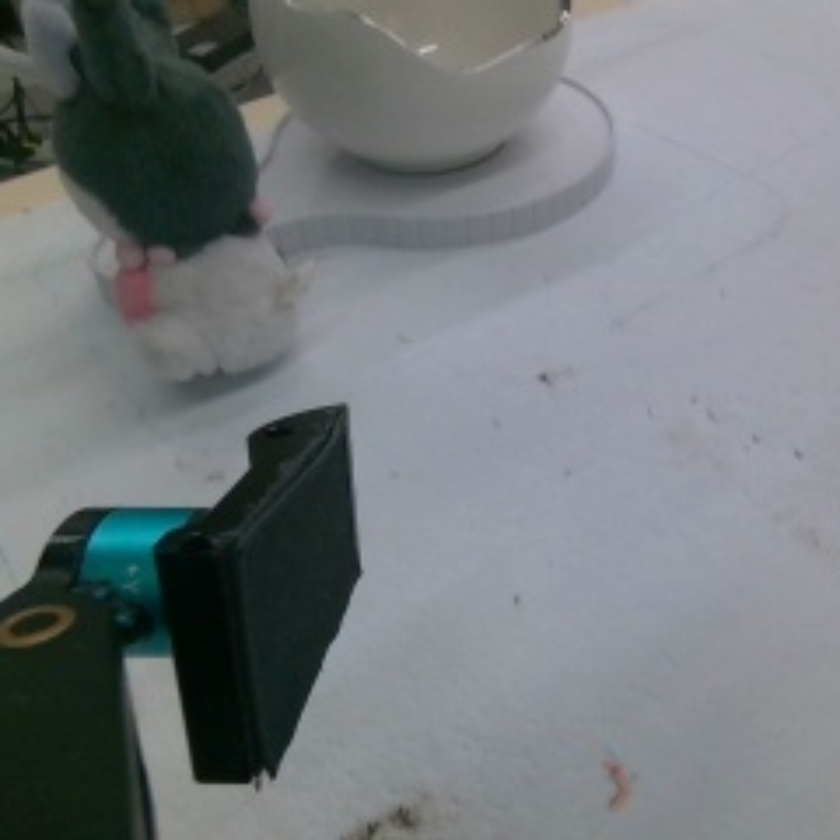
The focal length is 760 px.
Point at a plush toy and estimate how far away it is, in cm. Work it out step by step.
Location: (155, 159)
Endpoints: (80, 206), (251, 144)
Span in the image = √((251 - 80)² + (206 - 144)²) = 182 px
Physical span ≈ 5.4 cm
Distance = focal length × physical span / span in the image = 760 × 5.4 / 182 = 22.5 cm
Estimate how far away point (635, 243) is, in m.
0.326
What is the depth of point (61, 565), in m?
0.078
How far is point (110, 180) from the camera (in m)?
0.222
